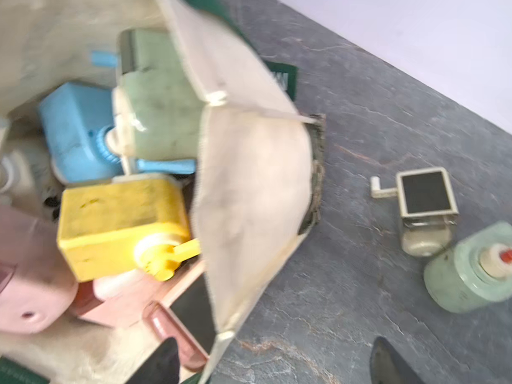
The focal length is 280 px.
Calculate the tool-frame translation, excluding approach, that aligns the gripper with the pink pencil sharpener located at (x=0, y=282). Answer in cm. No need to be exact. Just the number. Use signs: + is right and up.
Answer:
[-19, -5]
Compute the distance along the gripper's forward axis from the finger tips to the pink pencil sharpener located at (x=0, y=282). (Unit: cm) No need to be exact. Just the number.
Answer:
8
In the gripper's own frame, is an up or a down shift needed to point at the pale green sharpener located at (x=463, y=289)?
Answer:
down
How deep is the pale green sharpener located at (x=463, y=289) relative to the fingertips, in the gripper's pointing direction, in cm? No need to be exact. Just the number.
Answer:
13
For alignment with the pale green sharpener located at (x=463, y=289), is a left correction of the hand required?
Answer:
no
